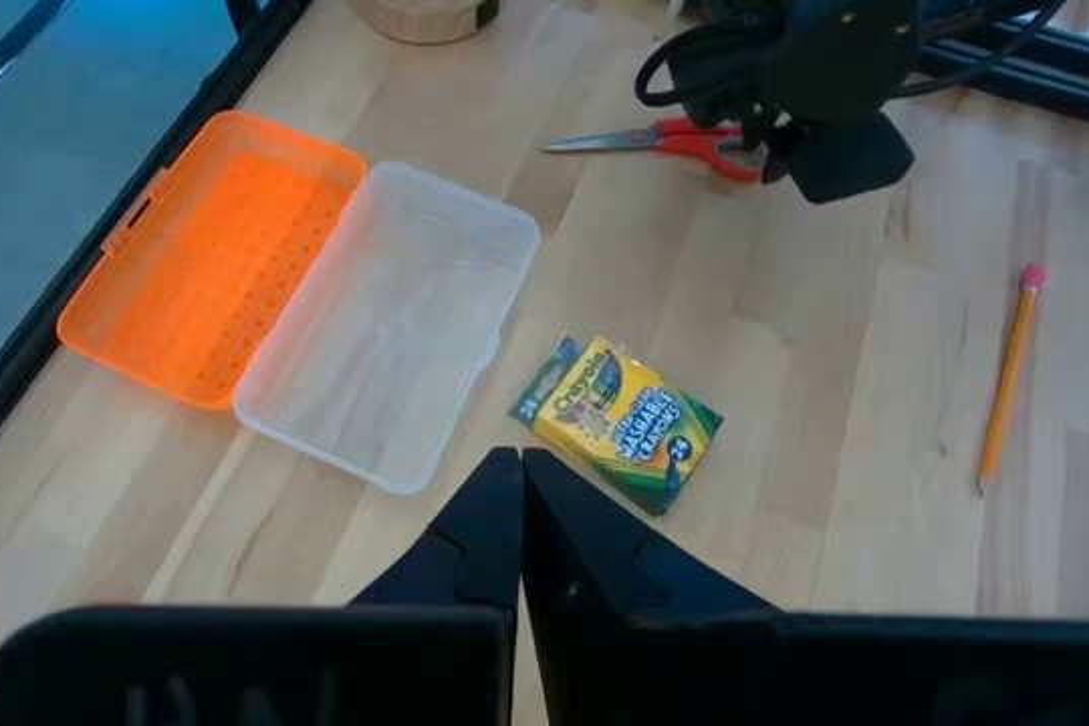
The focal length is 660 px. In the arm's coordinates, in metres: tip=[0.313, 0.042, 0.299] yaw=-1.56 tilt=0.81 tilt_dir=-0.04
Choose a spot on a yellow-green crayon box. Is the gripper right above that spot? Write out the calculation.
Yellow-green crayon box: pixel (599, 404)
Going straight down, the gripper lands at: (455, 630)
Error right in the image ≈ 0.090 m
Error up in the image ≈ 0.130 m
Image right, in the arm's axes = (cos(yaw), sin(yaw)) = (cos(-1.56), sin(-1.56)) = (0.011, -1.000)
Image up, in the arm's axes = (-sin(yaw), cos(yaw)) = (1.000, 0.011)
Move = error right * image right + error up * image up = 0.090 * (0.011, -1.000) + 0.130 * (1.000, 0.011) = (0.131, -0.089) m
Target = tip + move = (0.313, 0.042) + (0.131, -0.089) = (0.444, -0.047) m
Length of the move = sqrt(0.131^2 + (-0.089)^2) = 0.158 m
Lined up (within 0.02 m)? 0.158 >= 0.02, so no
